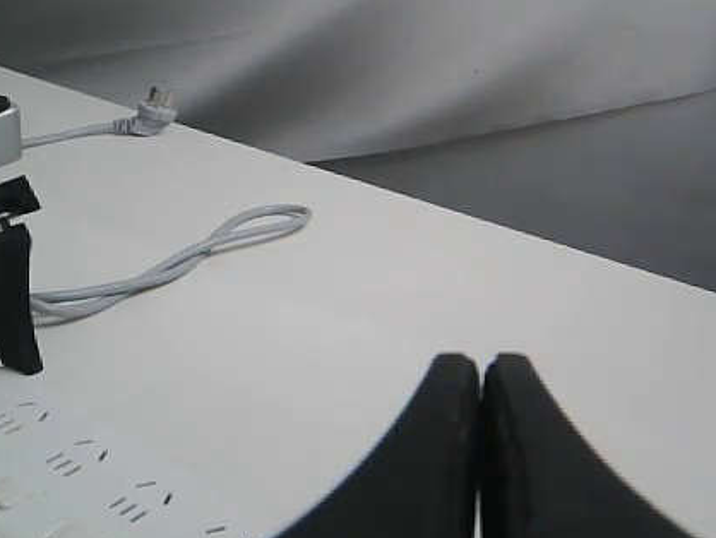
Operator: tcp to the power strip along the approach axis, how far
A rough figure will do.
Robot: 18 cm
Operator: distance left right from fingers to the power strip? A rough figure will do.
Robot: left by 15 cm
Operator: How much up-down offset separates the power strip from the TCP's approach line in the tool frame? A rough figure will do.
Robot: down by 16 cm
